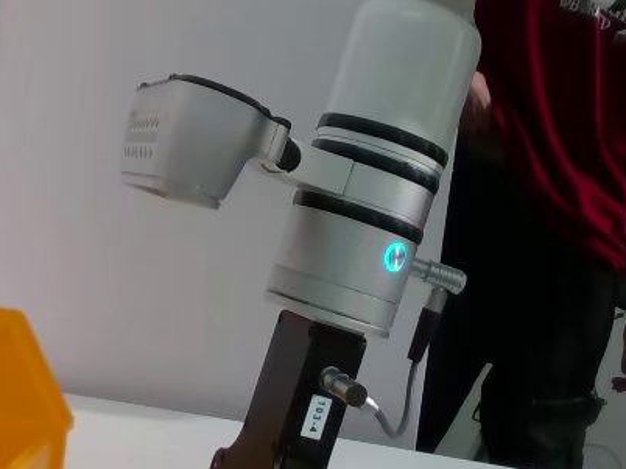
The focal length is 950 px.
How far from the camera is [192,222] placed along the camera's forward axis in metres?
0.815

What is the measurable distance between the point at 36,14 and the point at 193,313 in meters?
0.284

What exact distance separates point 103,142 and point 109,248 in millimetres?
91

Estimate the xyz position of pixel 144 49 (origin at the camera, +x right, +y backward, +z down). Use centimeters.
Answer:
(-14.1, -81.0, -15.5)

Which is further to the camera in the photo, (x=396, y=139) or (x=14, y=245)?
(x=14, y=245)

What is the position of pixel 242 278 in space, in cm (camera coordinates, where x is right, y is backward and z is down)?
(-6.1, -81.3, 3.7)

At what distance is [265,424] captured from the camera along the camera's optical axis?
37.9cm

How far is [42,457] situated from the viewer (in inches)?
19.87

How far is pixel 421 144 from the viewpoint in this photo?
15.28 inches

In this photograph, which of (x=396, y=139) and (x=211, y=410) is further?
(x=211, y=410)

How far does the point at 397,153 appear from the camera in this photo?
1.257 ft

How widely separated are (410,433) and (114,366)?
265mm

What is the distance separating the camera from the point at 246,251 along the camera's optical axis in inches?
31.91

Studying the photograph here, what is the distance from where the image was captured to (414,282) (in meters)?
0.805

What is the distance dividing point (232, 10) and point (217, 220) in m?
0.175

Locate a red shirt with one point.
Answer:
(597, 131)

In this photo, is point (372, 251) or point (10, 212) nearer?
point (372, 251)

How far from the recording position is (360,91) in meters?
0.392
